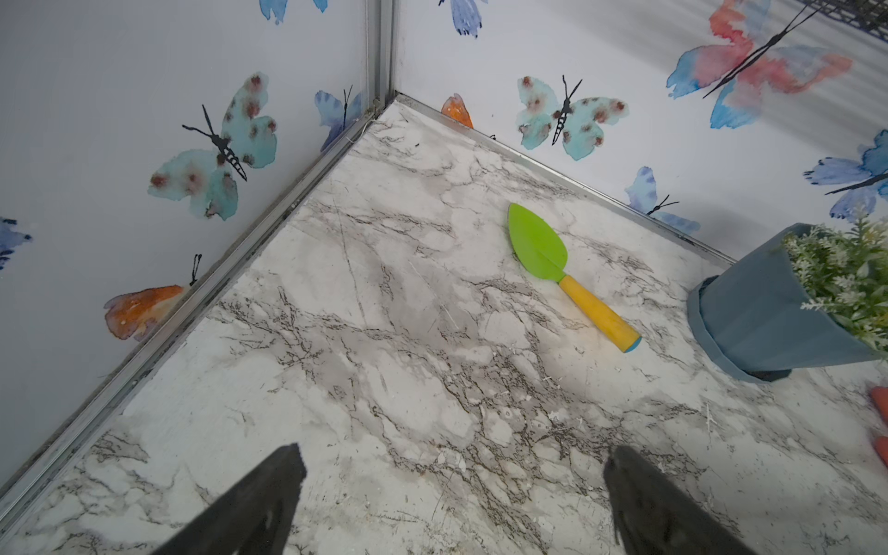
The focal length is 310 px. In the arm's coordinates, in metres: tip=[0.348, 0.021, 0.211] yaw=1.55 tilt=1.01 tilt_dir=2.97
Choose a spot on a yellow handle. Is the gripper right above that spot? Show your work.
Yellow handle: pixel (606, 318)
Where the gripper would land: (395, 468)
Error right in the picture ≈ 0.217 m
Error up in the picture ≈ 0.136 m
Picture right, in the arm's axes = (cos(yaw), sin(yaw)) = (cos(1.55), sin(1.55)) = (0.021, 1.000)
Picture up, in the arm's axes = (-sin(yaw), cos(yaw)) = (-1.000, 0.021)
Move = error right × picture right + error up × picture up = 0.217 × (0.021, 1.000) + 0.136 × (-1.000, 0.021) = (-0.131, 0.220) m
Target = tip + move = (0.348, 0.021) + (-0.131, 0.220) = (0.217, 0.241) m
Length of the move = √((-0.131)² + 0.220²) = 0.256 m
Lined up (within 0.02 m)? 0.256 ≥ 0.02, so no
